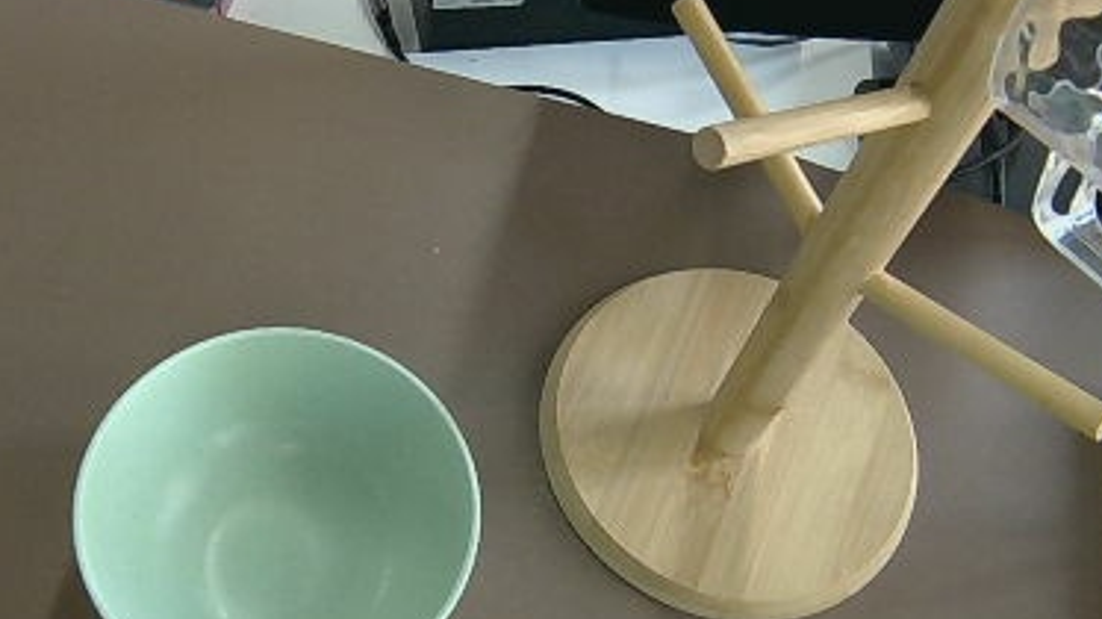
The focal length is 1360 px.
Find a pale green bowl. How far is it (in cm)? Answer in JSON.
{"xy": [278, 484], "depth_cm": 50.0}
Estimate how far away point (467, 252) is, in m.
0.58
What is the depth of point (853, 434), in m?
0.54
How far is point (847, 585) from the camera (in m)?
0.51
